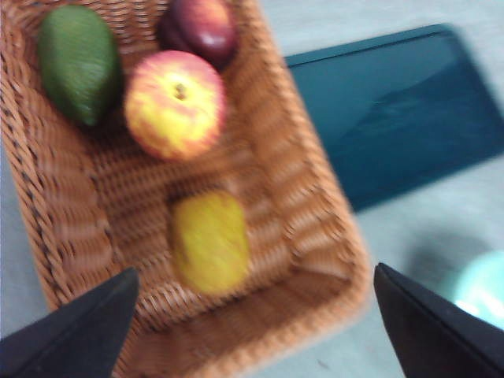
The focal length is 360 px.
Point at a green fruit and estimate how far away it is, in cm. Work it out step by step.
Location: (78, 64)
Edge pixels: (40, 71), (119, 58)
Apparent size = √((119 - 40)² + (71 - 58)²) = 80 px
Real size ≈ 5.3 cm
Depth = focal length × real size / apparent size = 360 × 5.3 / 80 = 23.9 cm
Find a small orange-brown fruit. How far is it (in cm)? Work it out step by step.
Location: (209, 240)
Edge pixels: (202, 193), (217, 295)
Apparent size = √((217 - 202)² + (295 - 193)²) = 103 px
Real size ≈ 6.8 cm
Depth = focal length × real size / apparent size = 360 × 6.8 / 103 = 23.8 cm
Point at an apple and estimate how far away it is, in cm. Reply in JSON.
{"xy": [176, 104], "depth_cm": 23.0}
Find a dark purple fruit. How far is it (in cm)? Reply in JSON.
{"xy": [201, 28], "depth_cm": 25.8}
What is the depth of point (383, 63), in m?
0.38
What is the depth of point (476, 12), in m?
0.44
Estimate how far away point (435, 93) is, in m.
0.38
